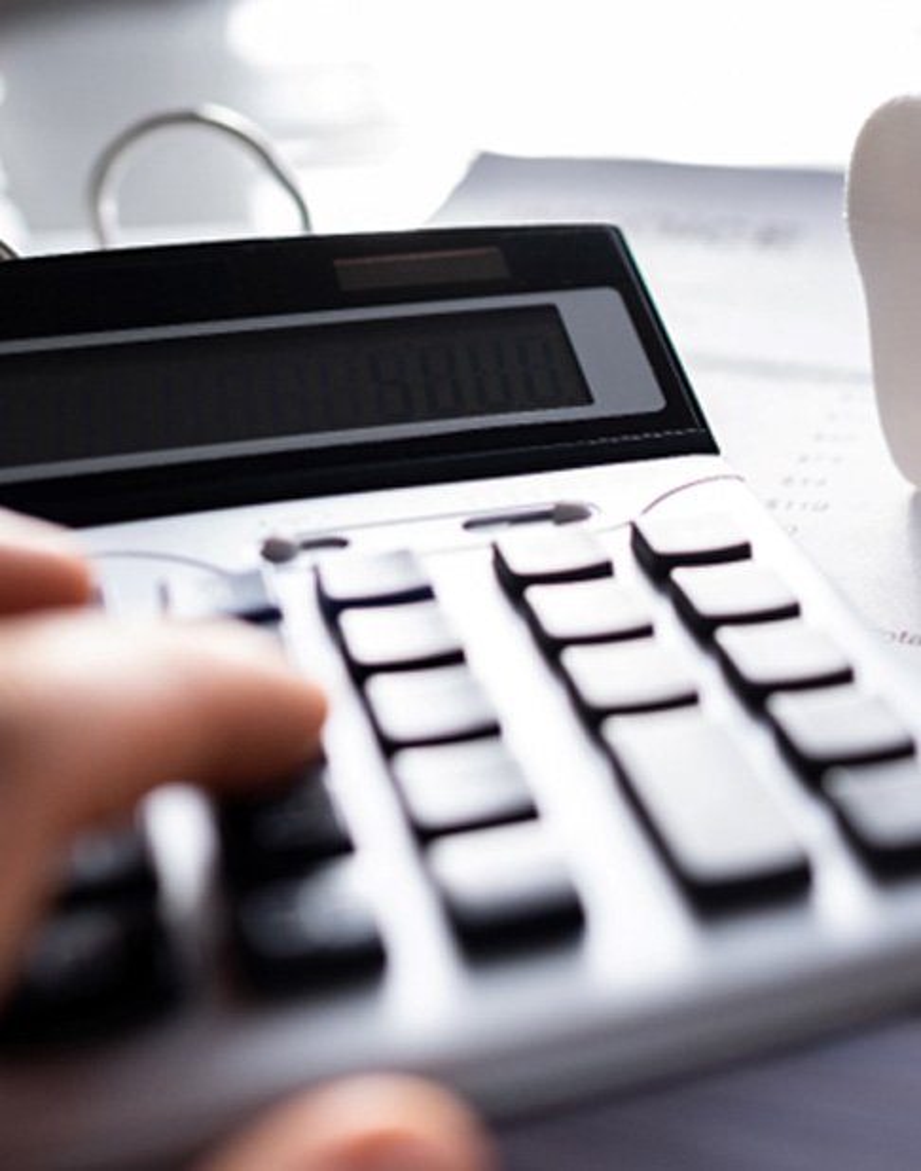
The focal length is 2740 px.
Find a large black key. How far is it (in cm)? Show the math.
Pixel: (707, 808)
Opposite edges: (632, 720), (779, 891)
Size in the image = √((779 − 632)² + (891 − 720)²) = 225 px
Actual size ≈ 2.2 cm
Depth = focal length × actual size / size in the image = 2740 × 2.2 / 225 = 26.8 cm
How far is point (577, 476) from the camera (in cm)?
34.2
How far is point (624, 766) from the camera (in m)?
0.276
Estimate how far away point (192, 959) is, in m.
0.255
